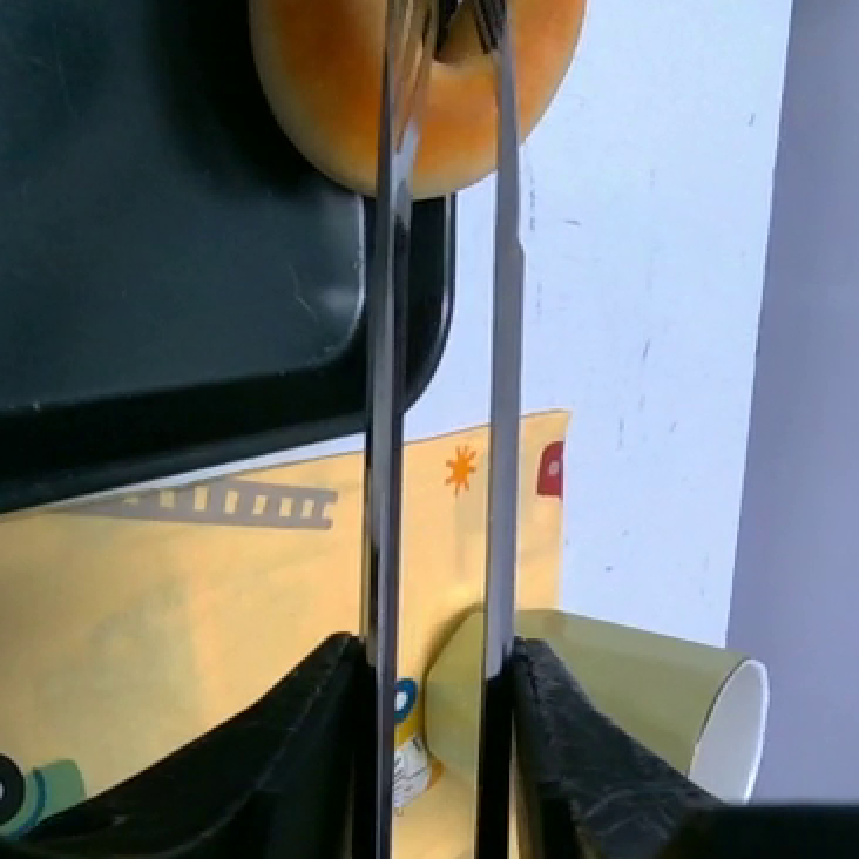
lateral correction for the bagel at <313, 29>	3.2cm left
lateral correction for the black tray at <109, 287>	7.9cm left
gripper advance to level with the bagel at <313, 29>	14.2cm
